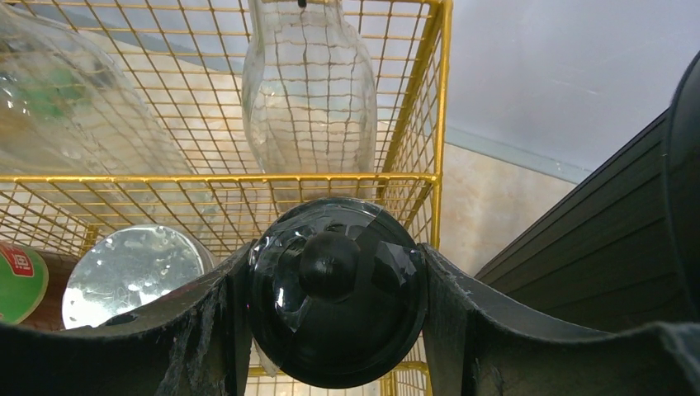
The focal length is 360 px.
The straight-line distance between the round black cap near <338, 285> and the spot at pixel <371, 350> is 3 cm.
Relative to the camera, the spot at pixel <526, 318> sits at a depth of 7 cm.
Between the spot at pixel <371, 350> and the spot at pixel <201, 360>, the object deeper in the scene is the spot at pixel <371, 350>.
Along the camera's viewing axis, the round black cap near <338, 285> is 10 cm out.
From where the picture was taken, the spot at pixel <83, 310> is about 14 cm away.
